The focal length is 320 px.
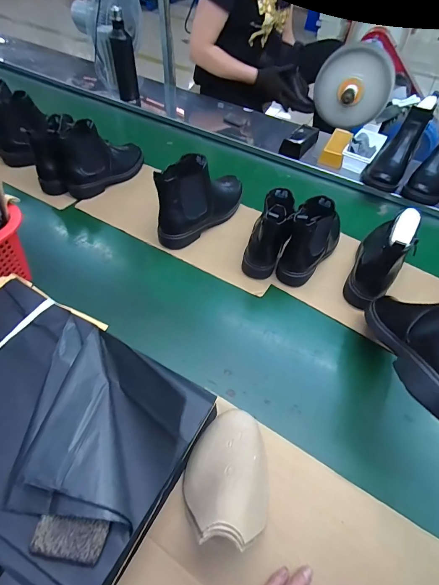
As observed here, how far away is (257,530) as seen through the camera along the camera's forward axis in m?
0.35

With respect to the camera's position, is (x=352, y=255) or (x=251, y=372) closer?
(x=251, y=372)

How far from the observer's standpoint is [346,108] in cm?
115.5

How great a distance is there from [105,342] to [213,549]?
0.967ft

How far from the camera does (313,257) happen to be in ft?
2.14

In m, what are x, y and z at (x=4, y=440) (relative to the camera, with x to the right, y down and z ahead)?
(-0.250, 0.172, 0.369)

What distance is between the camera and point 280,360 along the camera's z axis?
22.28 inches

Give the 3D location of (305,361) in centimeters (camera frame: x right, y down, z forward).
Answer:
(15.4, 12.4, 56.7)

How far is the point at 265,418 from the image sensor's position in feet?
1.68

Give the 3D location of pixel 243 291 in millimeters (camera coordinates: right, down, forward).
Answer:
(50, -2, 674)

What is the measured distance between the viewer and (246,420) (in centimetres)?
44.1

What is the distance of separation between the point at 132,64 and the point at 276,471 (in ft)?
4.09

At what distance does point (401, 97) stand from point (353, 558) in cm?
173.7

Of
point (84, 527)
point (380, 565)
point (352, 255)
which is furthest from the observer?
point (352, 255)

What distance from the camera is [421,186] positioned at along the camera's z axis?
80.6cm

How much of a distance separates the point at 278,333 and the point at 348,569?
0.34 m

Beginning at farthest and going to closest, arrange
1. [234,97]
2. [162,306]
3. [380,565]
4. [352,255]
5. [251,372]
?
[234,97], [352,255], [162,306], [251,372], [380,565]

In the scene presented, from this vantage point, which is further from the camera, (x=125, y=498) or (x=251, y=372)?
(x=251, y=372)

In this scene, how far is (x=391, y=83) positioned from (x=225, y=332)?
107.3 centimetres

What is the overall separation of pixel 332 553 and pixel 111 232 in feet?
2.34

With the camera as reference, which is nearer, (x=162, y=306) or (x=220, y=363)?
(x=220, y=363)

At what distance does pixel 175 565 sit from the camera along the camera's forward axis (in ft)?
1.24

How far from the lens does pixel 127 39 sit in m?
1.01
